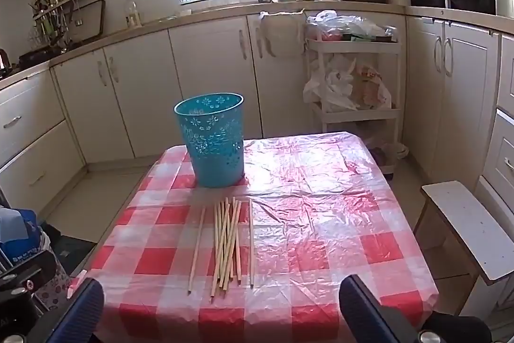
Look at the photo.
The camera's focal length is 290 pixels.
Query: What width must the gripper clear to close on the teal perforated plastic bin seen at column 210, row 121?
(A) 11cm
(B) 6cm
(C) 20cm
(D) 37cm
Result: (A)
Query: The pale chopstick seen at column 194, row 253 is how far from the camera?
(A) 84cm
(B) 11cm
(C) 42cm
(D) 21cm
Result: (C)
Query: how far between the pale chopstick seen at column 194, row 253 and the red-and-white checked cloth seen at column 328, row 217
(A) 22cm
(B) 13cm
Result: (A)
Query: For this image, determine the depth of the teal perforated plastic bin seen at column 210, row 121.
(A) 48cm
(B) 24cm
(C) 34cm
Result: (A)
